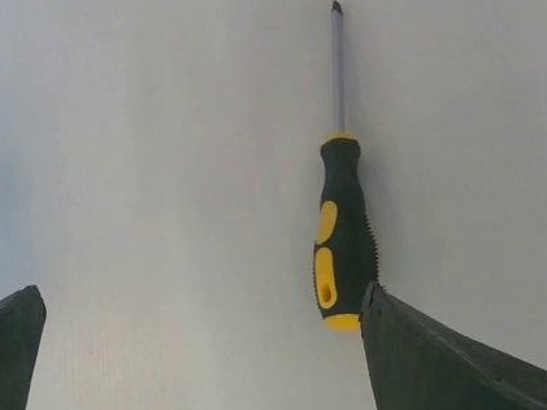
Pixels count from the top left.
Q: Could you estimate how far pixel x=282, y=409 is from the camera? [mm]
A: 258 mm
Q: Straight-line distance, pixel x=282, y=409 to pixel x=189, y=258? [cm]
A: 9.6 cm
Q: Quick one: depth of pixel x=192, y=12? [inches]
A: 14.8 in
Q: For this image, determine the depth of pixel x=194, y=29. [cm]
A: 36.9 cm
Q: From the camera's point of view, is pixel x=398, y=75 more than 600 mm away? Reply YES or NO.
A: NO
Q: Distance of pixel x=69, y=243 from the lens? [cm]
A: 34.1 cm
